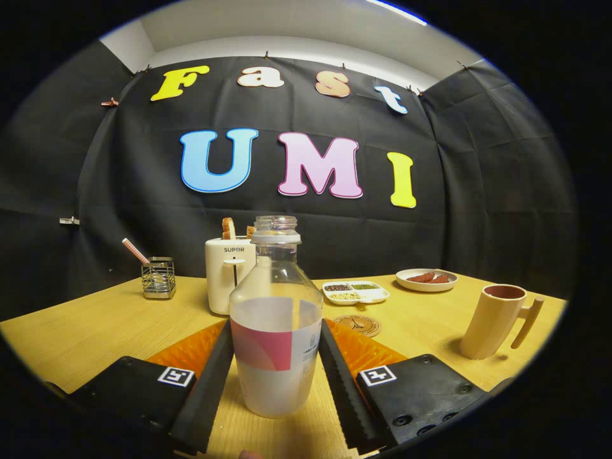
<question>Could you estimate how far point (338, 148) is from the camera?
(a) 82.3 cm
(b) 143.0 cm</question>
<answer>(a)</answer>
<question>Depth to point (356, 236), please.
(a) 81.9 cm
(b) 116.2 cm
(c) 57.8 cm</question>
<answer>(a)</answer>
<question>Checking: how far is point (338, 148) from point (353, 354)?
(a) 43.6 cm
(b) 176.8 cm
(c) 87.8 cm</question>
<answer>(c)</answer>
<question>Which is nearest the camera out of point (250, 253) and point (353, 354)?
(a) point (250, 253)
(b) point (353, 354)</question>
<answer>(b)</answer>
<question>Depth to point (120, 234), please.
(a) 94.9 cm
(b) 55.6 cm</question>
<answer>(b)</answer>
<question>Estimate depth: point (324, 254).
(a) 77.4 cm
(b) 54.7 cm</question>
<answer>(a)</answer>
<question>Camera distance of point (265, 248)?
(a) 12.0 cm
(b) 5.6 cm</question>
<answer>(a)</answer>
<question>Could you tell me how far apart point (250, 253) and point (324, 254) really are?
(a) 32.2 cm
(b) 67.0 cm
(c) 22.3 cm
(d) 46.4 cm</question>
<answer>(d)</answer>
